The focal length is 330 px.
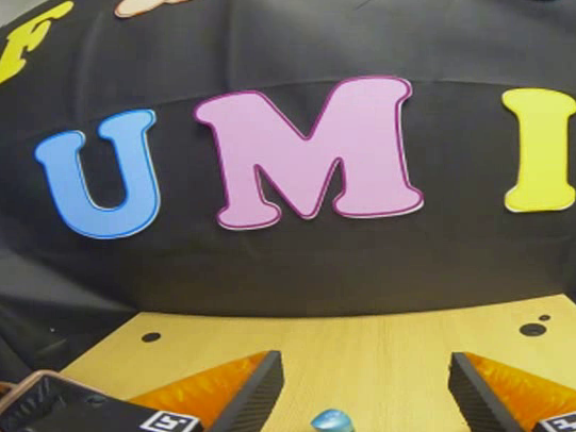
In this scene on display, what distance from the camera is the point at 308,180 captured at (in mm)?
567

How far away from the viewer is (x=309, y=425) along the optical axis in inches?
15.28

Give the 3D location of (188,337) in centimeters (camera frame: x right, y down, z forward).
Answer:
(-25.2, 31.5, 69.0)

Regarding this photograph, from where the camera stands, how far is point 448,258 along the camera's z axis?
1.848 ft

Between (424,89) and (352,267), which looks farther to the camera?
(352,267)

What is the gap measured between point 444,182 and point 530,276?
0.321m

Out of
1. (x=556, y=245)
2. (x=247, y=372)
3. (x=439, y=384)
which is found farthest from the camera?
(x=556, y=245)

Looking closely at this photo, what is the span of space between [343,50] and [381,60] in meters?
0.069

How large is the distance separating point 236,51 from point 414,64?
0.321 metres

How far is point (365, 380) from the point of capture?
46.2 centimetres

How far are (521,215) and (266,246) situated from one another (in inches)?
19.95

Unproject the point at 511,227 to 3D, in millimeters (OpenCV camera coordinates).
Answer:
(426, 14, 513)

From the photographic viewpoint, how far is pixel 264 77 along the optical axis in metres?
0.524

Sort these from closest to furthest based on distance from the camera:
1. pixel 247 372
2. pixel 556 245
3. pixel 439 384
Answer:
pixel 247 372, pixel 439 384, pixel 556 245

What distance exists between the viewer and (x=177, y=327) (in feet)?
2.433

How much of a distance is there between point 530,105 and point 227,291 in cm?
76.2

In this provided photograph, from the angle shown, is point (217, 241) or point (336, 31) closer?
point (336, 31)

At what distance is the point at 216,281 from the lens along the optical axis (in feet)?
2.259

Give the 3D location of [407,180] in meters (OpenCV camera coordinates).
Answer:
(0.203, -0.074, 0.532)

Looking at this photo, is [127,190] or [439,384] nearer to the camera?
[439,384]

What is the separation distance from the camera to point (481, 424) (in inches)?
2.91

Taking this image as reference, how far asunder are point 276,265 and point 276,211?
129 mm

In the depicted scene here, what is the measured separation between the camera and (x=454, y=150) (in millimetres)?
497
